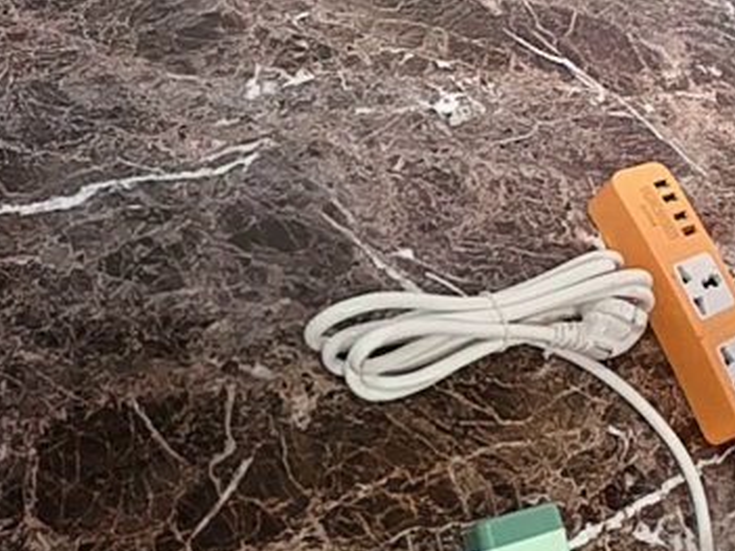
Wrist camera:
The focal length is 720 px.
- Could you check if the point at column 105, row 390 is closer to the camera than 4.8 inches?
- No.
- What's the as-the-crow-flies distance from the point at column 369, row 139 to the point at column 112, row 461?
- About 9 inches.
- the point at column 315, row 411 further from lens than the point at column 369, row 139
- No.
- Which sits closer to the camera, the point at column 310, row 97 or the point at column 112, row 461, in this frame?
- The point at column 112, row 461.
